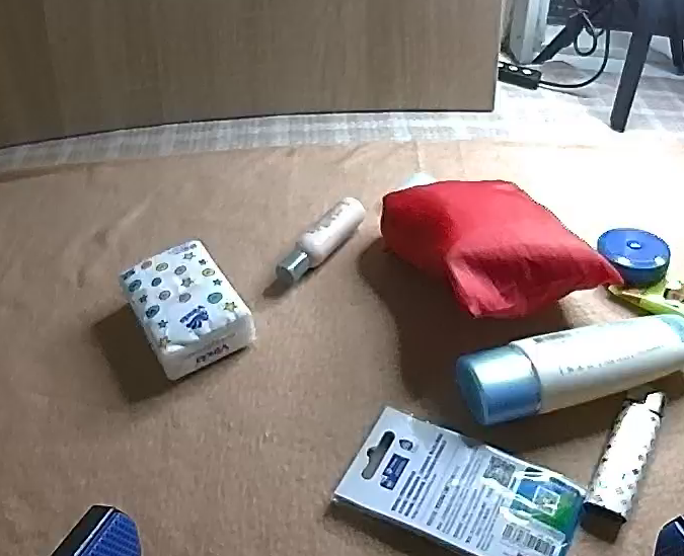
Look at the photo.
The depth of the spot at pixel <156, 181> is 46.4 cm.
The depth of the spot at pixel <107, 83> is 50.2 cm.
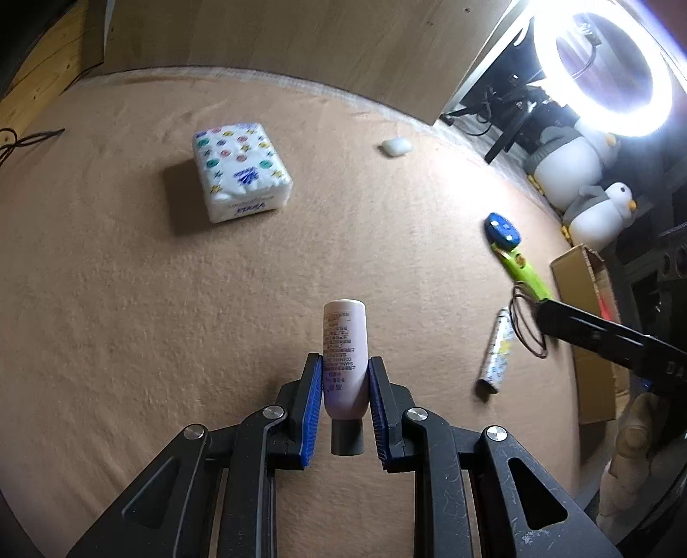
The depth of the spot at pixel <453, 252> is 22.7 cm.
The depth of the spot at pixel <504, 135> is 33.4 cm.
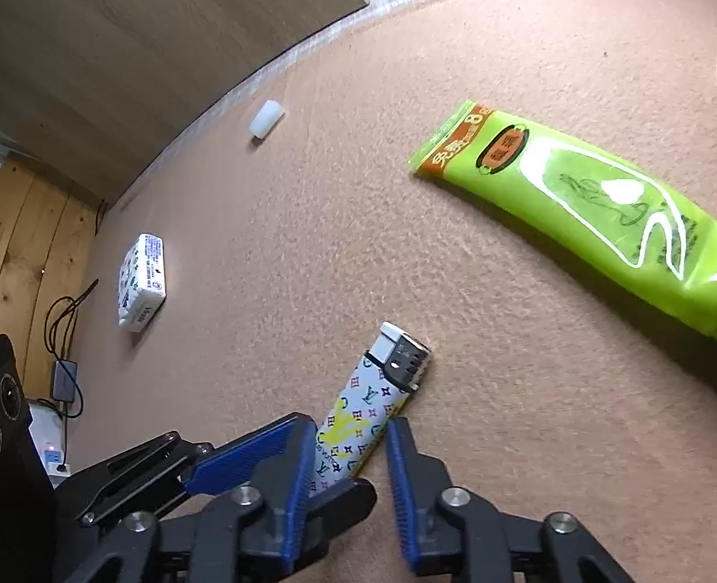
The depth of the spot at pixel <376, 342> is 12.9 cm.
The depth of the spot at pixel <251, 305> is 19.2 cm.
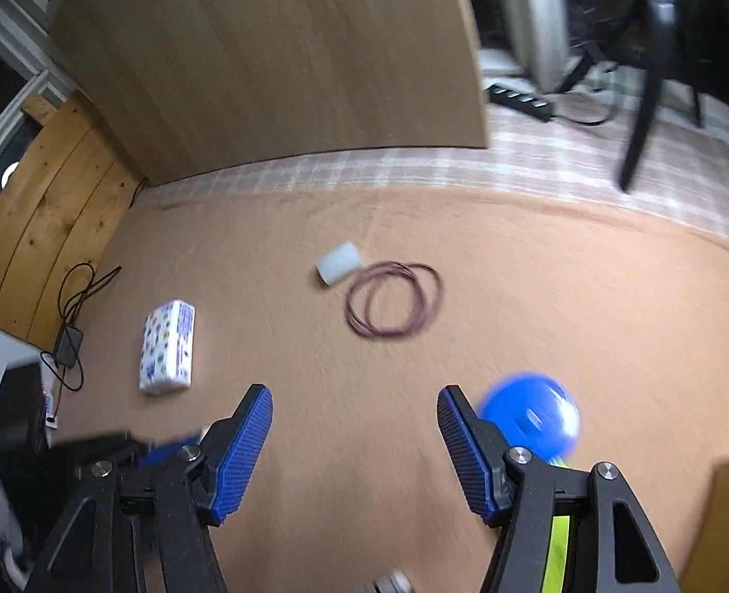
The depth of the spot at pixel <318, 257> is 23.8 cm.
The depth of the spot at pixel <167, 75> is 27.9 cm.
